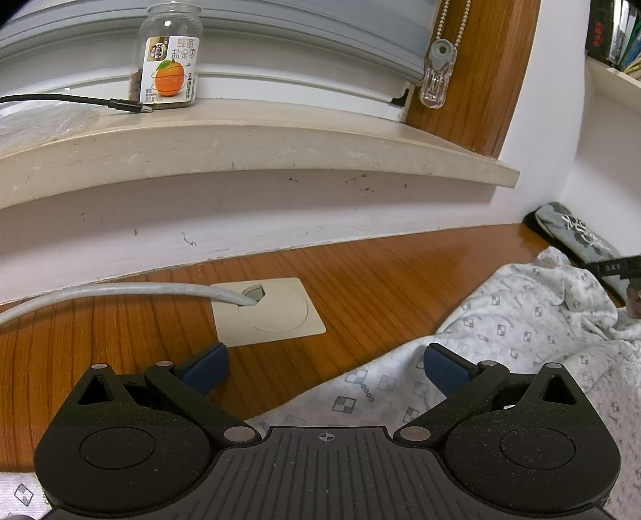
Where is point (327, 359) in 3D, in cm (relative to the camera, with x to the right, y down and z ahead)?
(0.0, 4.9, 17.3)

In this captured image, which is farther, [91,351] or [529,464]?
[91,351]

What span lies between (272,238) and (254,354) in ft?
0.355

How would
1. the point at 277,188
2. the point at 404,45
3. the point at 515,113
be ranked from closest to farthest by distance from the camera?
the point at 277,188 < the point at 404,45 < the point at 515,113

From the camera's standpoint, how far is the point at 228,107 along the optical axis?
0.174 meters

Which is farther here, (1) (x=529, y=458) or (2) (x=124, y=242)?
(2) (x=124, y=242)

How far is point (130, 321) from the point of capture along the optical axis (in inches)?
6.15

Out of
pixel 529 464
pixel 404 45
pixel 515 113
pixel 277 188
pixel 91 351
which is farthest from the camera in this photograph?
pixel 515 113

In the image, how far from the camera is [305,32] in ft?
0.653

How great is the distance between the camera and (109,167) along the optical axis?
4.21 inches

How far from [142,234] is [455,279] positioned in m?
0.278

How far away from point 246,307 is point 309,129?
0.117 metres

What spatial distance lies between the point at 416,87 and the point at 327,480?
40.3 centimetres

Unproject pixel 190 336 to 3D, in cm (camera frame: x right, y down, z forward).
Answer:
(-8.0, 3.5, 16.2)

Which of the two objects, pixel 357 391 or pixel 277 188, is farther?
pixel 277 188

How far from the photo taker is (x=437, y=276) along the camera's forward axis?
0.916ft

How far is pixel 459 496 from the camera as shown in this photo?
3.9 centimetres

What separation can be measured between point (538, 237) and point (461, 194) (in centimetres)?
30.4

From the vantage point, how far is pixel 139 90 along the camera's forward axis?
5.29 inches

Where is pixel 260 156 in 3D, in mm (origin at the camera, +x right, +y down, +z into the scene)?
(-36, -65, 151)

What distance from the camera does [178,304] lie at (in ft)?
0.584

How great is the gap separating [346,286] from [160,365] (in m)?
0.161

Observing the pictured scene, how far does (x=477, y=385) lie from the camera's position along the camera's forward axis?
0.083 meters
